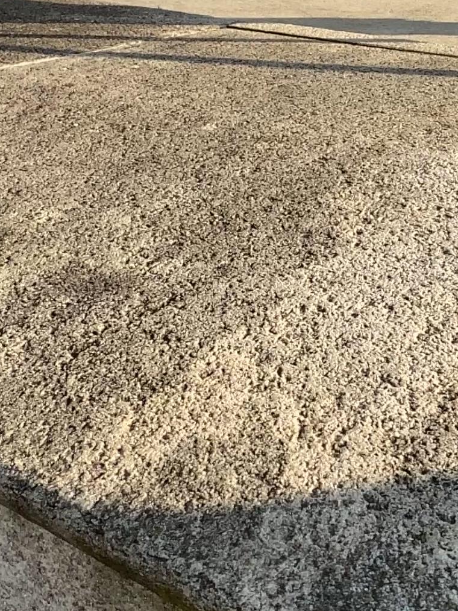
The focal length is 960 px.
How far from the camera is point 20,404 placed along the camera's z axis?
724mm

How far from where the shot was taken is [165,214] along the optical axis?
1.04 m

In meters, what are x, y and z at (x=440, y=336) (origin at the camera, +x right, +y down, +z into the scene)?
(0.17, 0.03, 0.78)

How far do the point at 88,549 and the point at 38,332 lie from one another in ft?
0.81

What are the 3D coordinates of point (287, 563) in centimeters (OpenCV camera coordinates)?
(3, 15, 56)

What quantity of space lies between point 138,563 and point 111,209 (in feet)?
1.77

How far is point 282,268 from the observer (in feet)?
2.96

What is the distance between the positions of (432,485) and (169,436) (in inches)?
7.3

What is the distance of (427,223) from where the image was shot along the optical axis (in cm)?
98

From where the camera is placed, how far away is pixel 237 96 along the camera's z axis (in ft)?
4.78

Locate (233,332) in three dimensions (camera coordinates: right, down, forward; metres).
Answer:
(0.00, 0.02, 0.80)

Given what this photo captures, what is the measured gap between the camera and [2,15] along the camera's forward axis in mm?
2179

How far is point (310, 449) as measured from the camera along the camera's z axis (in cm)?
65

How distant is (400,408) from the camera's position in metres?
0.69

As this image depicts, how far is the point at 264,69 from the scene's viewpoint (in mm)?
1636
